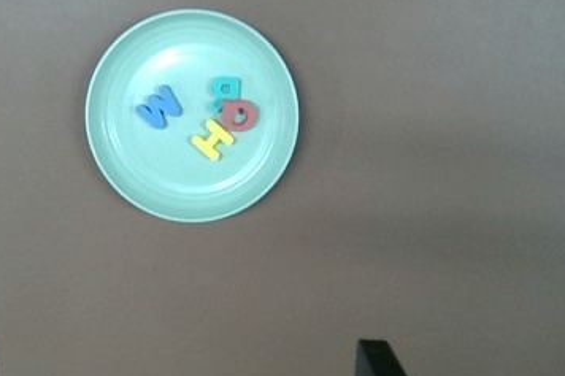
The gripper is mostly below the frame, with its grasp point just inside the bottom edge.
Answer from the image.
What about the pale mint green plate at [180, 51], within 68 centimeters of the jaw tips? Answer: yes
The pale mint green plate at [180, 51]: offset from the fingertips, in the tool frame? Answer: left 2.3 centimeters, up 10.7 centimeters, forward 43.5 centimeters
